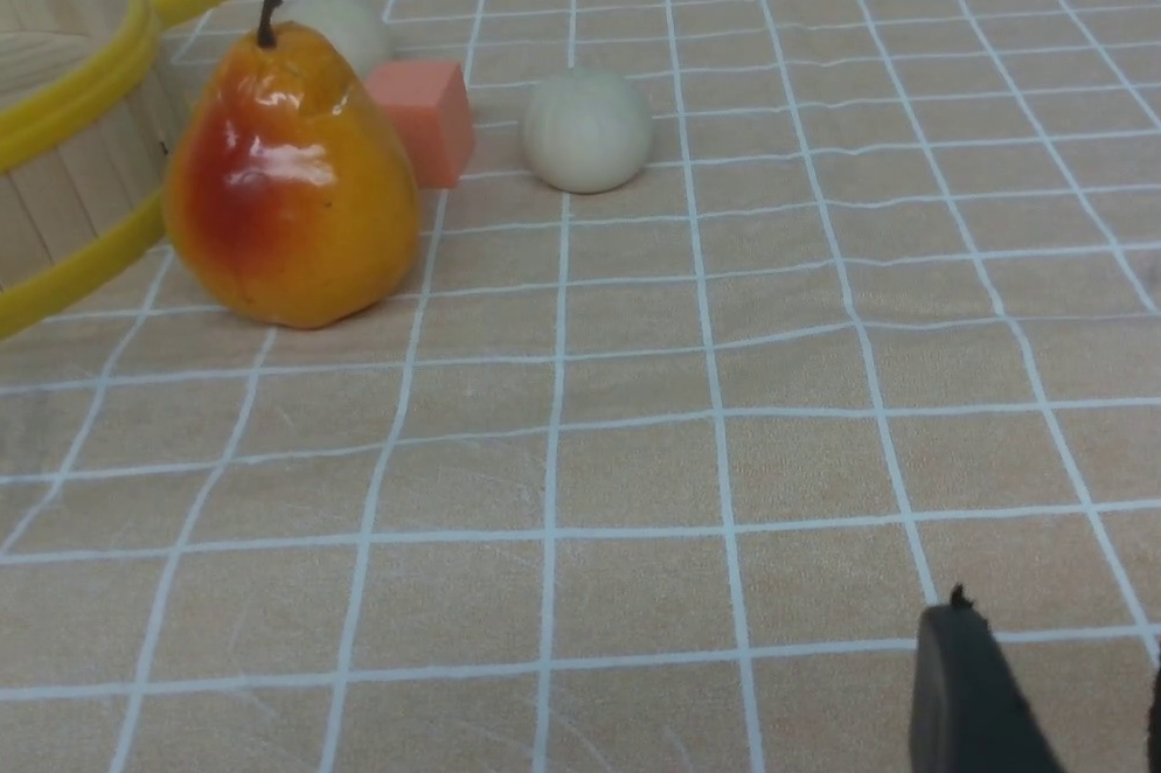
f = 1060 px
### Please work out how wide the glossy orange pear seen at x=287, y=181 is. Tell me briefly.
Approximately 7.8 centimetres.

